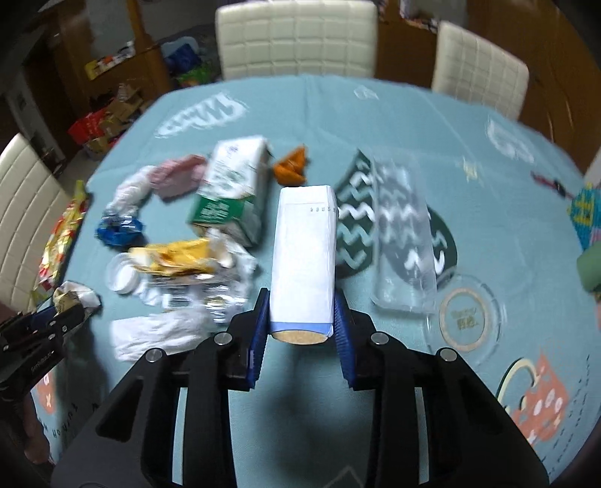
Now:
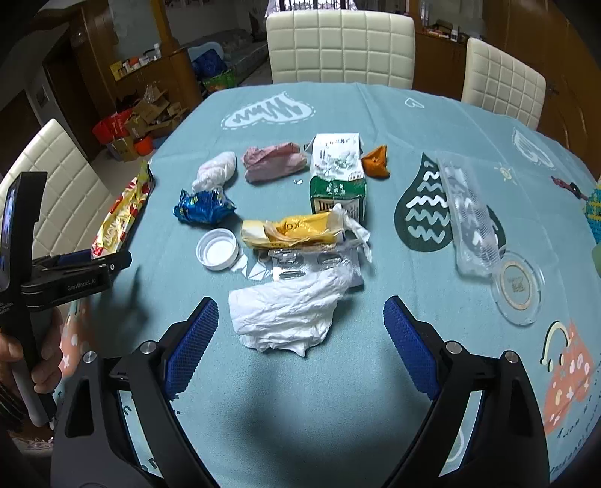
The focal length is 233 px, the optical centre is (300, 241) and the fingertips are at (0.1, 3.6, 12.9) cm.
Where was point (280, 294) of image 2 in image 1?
[140, 331]
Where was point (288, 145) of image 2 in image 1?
[192, 158]
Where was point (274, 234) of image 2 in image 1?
[159, 261]
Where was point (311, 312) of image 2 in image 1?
[171, 350]
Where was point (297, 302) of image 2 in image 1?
[152, 340]
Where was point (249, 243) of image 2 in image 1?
[139, 271]
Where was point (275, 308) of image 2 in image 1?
[139, 343]
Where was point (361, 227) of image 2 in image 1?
[245, 252]
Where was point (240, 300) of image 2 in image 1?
[117, 331]
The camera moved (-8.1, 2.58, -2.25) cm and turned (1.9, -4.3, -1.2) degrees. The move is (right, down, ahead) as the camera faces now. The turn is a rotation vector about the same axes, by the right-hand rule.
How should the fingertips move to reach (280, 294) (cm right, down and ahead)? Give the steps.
Same point in image 1: (140, 331)
Lens distortion: too large to triangulate
Depth ~ 14.1 cm
Right of the camera = (x - centre x) * depth / focal length = (280 - 300) * 14.1 / 233 = -1.2 cm
Down from the camera = (y - centre y) * depth / focal length = (294 - 241) * 14.1 / 233 = 3.2 cm
Offset = (right, down, depth) - fingertips = (-1.2, 3.2, 14.1) - (0.1, 3.6, 12.9) = (-1.3, -0.4, 1.2) cm
Between the fingers? maybe
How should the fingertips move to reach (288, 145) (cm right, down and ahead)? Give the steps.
Same point in image 1: (192, 158)
Lens distortion: too large to triangulate
Depth ~ 23.9 cm
Right of the camera ~ -1.2 cm
Down from the camera ~ -10.4 cm
Offset = (right, down, depth) - fingertips = (-1.2, -10.4, 23.9) - (0.1, 3.6, 12.9) = (-1.3, -14.0, 11.0) cm
Between the fingers? no
